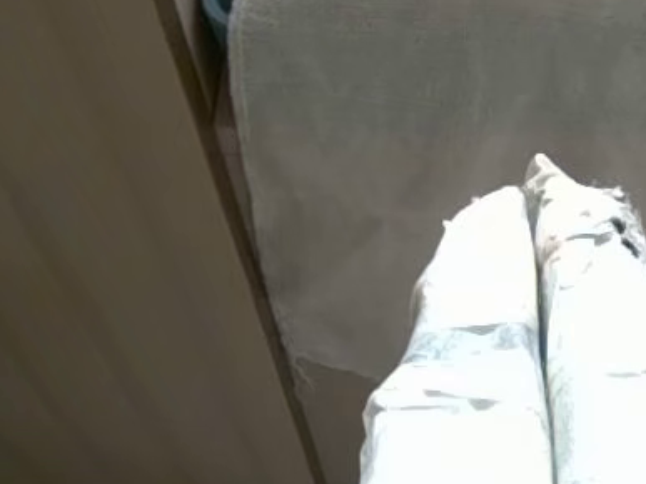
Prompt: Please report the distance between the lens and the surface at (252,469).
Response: ~60.6cm

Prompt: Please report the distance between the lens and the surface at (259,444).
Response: ~57.3cm

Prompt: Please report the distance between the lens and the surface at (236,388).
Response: ~51.5cm

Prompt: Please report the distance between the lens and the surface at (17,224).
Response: ~41.0cm

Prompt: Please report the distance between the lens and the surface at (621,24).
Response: ~32.0cm

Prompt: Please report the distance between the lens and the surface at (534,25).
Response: ~32.5cm

